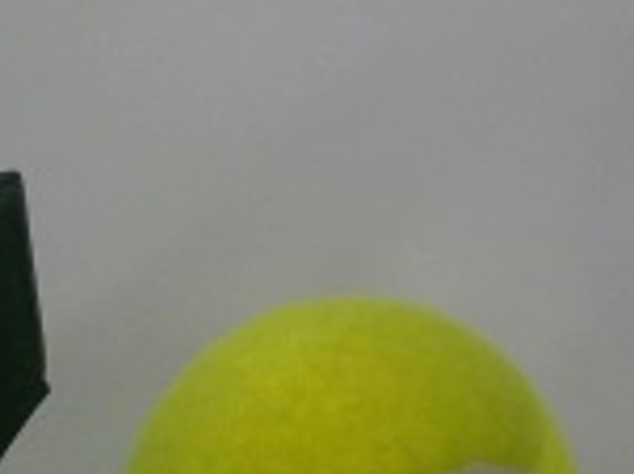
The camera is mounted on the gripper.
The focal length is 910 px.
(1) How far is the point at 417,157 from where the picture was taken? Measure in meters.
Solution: 0.200 m
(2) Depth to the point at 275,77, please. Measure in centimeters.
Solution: 20.1 cm
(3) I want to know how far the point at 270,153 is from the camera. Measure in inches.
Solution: 7.6 in
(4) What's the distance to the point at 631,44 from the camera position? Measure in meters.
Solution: 0.224 m
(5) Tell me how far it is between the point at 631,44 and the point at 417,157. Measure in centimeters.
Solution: 6.9 cm
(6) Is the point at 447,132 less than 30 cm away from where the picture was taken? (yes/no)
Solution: yes
